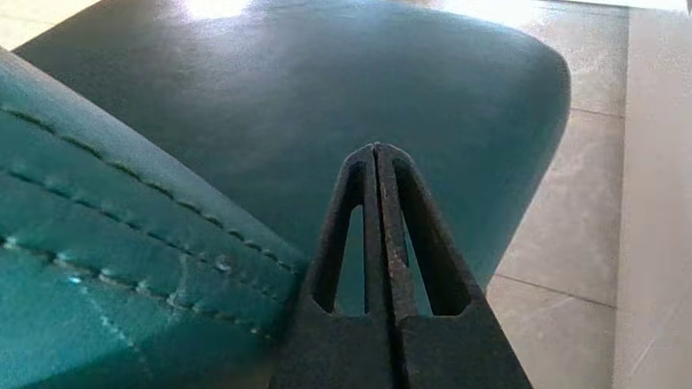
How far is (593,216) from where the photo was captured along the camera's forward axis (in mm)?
1016

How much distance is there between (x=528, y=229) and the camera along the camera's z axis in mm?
1013

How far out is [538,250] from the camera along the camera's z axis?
3.208 ft

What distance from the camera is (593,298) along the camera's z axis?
35.20 inches

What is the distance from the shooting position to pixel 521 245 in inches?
38.94

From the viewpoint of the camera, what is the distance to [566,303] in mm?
880

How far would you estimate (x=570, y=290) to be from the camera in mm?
910
